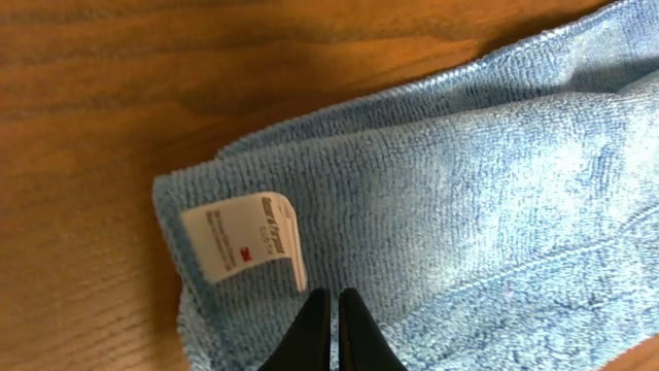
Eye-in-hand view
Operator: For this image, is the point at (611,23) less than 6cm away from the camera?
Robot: no
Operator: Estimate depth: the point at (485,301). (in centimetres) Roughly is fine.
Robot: The depth is 11cm.
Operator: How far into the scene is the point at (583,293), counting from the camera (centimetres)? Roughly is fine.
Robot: I'd say 12cm.
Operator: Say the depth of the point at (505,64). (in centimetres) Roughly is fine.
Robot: Around 12cm.
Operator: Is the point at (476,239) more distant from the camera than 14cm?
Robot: no
